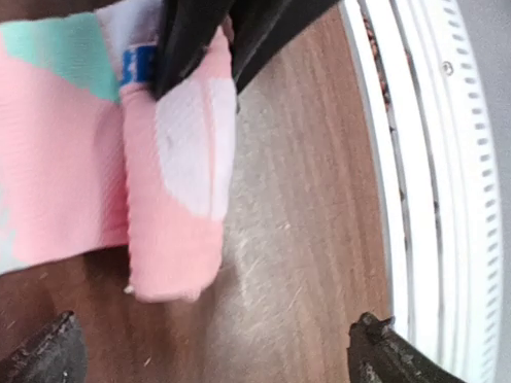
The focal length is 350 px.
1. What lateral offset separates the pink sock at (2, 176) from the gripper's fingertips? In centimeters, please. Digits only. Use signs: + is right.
-7.8
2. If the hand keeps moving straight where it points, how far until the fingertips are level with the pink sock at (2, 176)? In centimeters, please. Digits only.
3.3
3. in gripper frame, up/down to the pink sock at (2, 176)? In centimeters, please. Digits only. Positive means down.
-3.5
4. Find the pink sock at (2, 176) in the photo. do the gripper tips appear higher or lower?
lower
